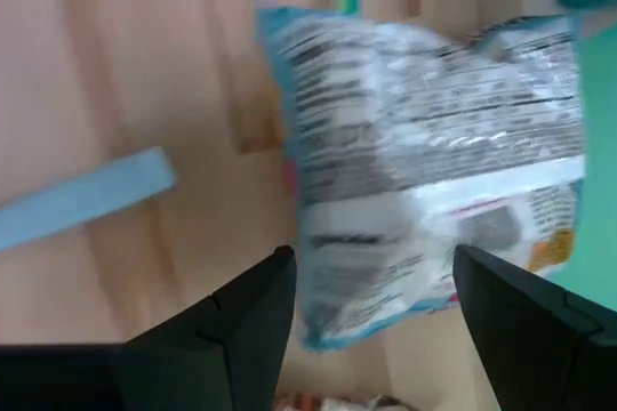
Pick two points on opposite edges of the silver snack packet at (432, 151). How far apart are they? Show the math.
Actual size: about 9.6 cm
Opposite edges: (416, 26), (452, 304)
Apparent size = sqrt((452 - 416)^2 + (304 - 26)^2) = 280 px
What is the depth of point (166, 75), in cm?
13.0
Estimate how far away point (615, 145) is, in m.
0.204
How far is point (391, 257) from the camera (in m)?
0.112
